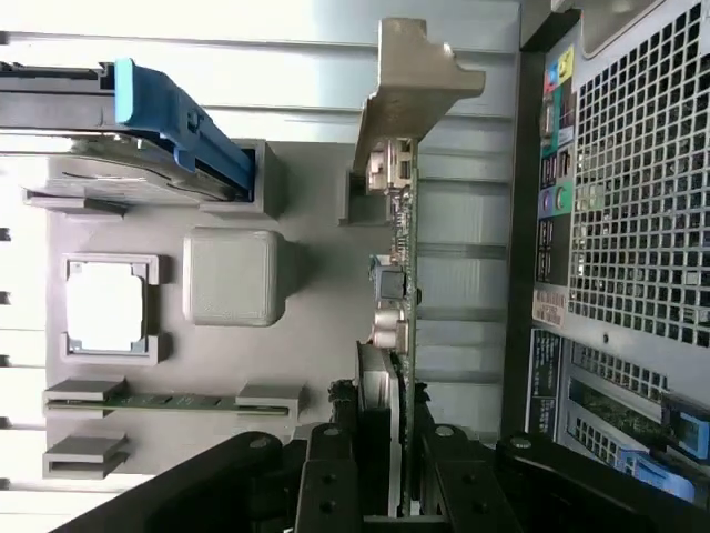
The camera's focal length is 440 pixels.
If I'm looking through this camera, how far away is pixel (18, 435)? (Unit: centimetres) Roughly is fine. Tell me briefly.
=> The range from the camera to pixel (18, 435) is 28 cm.
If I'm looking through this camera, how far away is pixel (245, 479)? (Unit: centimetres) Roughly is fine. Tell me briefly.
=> Along the camera's viewing axis, pixel (245, 479) is 9 cm out.
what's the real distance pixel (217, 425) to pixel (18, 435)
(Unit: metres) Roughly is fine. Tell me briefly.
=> The straight-line distance between pixel (217, 425) and pixel (18, 435) is 0.14 m.
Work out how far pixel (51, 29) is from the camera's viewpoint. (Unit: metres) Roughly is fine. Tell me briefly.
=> From the lens, pixel (51, 29) is about 0.27 m away.
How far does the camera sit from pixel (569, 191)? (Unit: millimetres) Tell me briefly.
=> Measured from the camera, pixel (569, 191) is 221 mm away.
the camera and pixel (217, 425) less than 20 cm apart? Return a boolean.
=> False
